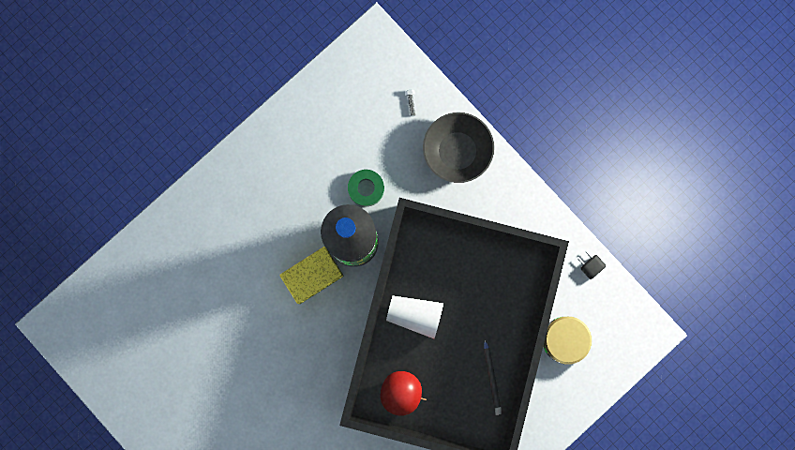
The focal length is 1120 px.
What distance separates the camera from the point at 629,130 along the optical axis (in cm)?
289.0

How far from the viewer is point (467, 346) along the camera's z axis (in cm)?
200.9

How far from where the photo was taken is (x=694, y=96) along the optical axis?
289.7cm

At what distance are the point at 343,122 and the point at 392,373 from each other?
18.38 inches

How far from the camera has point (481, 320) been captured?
2.01 metres

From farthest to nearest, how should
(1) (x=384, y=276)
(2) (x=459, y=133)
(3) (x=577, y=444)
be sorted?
(3) (x=577, y=444), (2) (x=459, y=133), (1) (x=384, y=276)

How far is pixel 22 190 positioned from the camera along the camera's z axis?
288.3 centimetres

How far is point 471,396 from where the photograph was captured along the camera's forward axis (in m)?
2.00

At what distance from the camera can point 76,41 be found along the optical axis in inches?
114.91

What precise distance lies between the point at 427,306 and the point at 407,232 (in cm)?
15.0

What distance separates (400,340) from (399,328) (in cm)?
2.2

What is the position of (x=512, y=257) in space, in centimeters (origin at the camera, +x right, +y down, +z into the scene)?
(20.8, 5.9, 202.4)

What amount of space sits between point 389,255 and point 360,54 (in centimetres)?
40.1

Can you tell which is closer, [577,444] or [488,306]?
[488,306]

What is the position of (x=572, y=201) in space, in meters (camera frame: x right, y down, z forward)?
(0.450, -0.062, 2.874)

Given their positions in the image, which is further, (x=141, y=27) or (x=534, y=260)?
(x=141, y=27)

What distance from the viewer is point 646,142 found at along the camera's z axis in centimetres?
288.7
